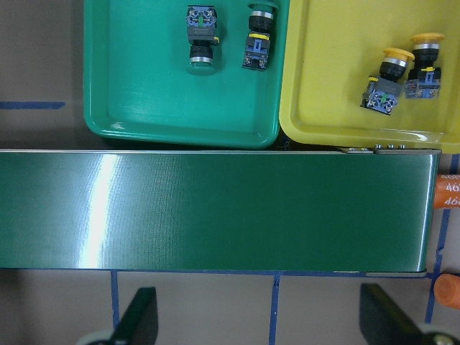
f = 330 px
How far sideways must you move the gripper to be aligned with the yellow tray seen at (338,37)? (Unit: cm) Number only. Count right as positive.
12.5
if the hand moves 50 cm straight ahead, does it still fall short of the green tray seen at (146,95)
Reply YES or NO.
NO
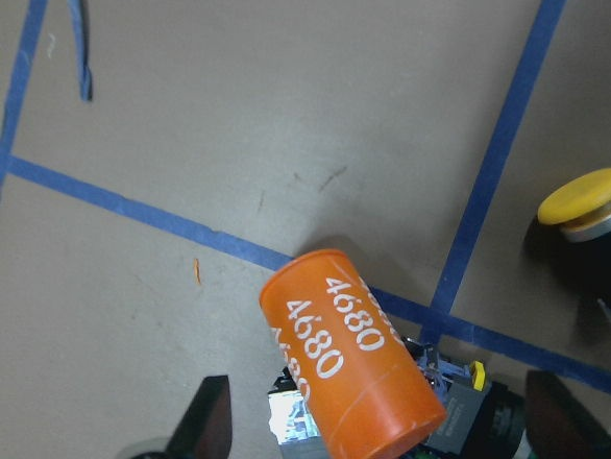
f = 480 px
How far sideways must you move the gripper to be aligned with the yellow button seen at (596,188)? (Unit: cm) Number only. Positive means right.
9.0
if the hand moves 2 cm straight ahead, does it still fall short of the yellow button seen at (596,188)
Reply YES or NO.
YES
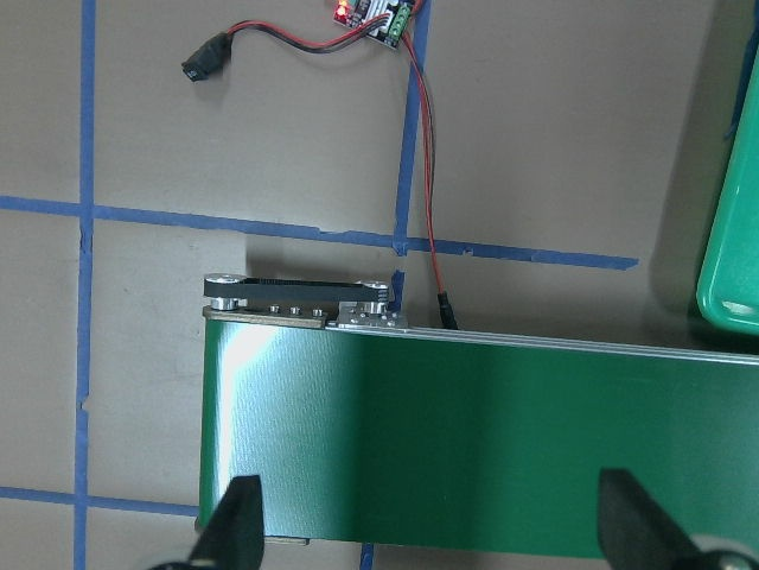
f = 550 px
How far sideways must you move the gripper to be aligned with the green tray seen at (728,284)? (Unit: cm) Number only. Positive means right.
25.1
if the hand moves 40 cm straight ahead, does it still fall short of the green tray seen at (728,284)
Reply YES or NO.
NO
